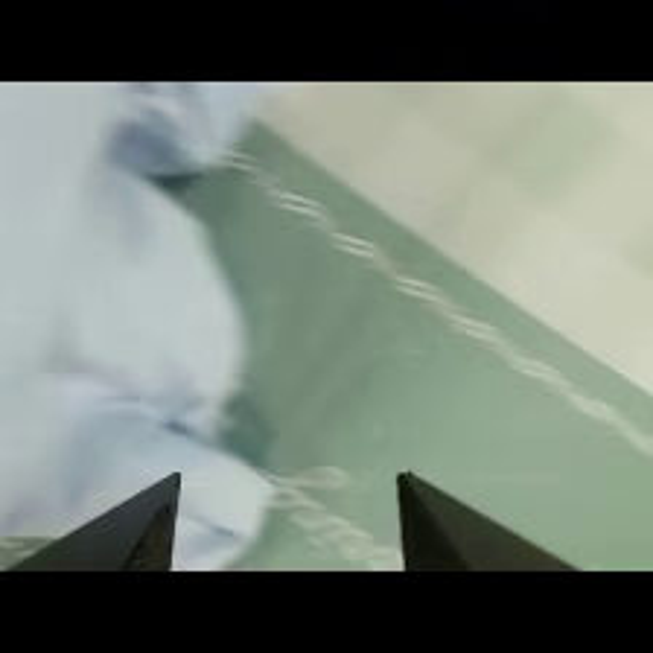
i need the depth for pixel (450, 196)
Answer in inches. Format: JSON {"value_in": 11.8}
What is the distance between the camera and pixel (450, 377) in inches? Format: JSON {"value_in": 12.6}
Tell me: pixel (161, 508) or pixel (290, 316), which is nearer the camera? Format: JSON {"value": "pixel (161, 508)"}
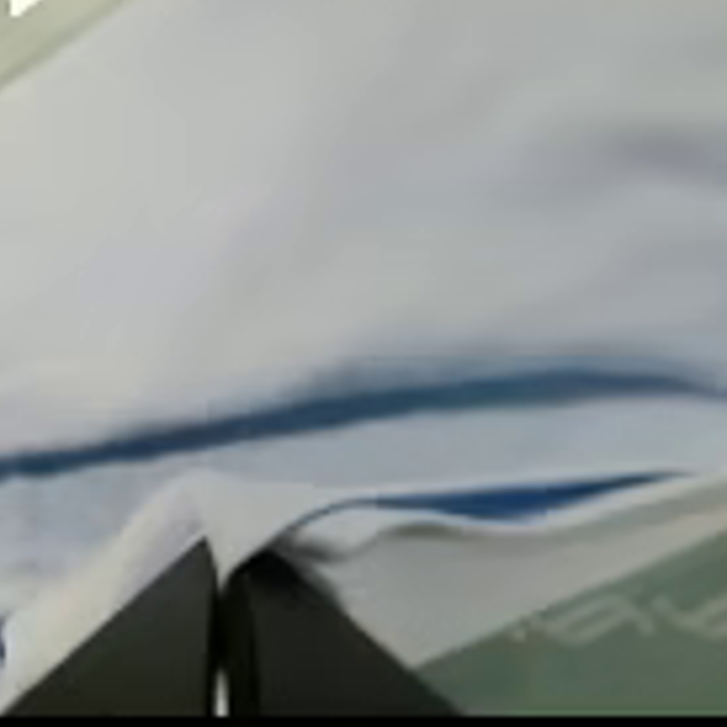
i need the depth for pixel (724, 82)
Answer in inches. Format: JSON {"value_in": 10.9}
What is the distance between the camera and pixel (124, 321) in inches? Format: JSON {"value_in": 15.7}
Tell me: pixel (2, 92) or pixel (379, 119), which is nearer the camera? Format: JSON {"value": "pixel (379, 119)"}
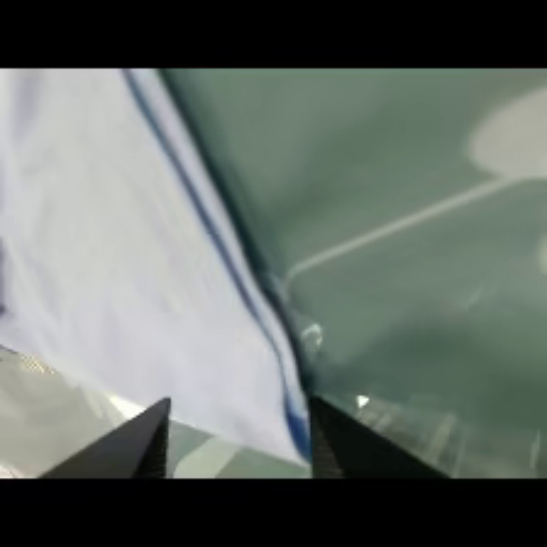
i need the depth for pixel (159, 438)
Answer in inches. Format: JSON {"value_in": 6.8}
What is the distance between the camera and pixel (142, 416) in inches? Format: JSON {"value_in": 6.9}
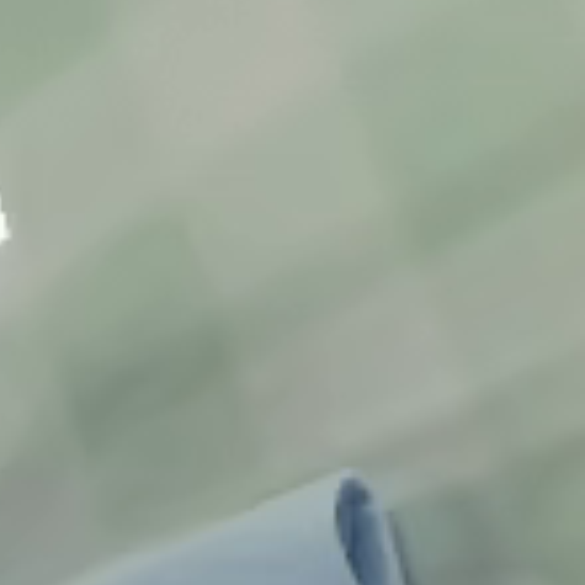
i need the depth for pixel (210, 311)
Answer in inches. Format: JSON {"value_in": 9.2}
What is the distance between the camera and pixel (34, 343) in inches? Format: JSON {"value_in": 10.0}
